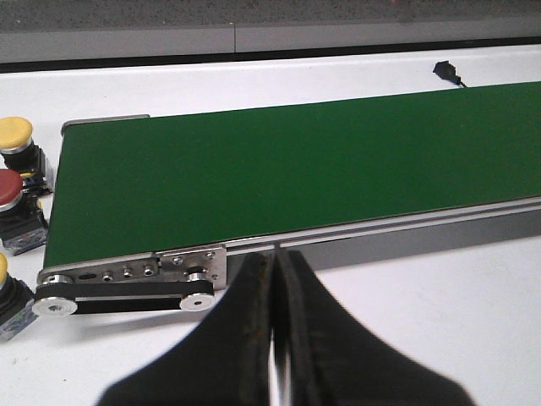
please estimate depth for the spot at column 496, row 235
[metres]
0.420 metres
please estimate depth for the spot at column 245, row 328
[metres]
0.075 metres
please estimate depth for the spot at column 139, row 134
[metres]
0.384 metres
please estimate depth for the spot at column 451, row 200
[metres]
0.354 metres
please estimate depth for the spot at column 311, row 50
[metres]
0.600 metres
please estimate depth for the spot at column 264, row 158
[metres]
0.373 metres
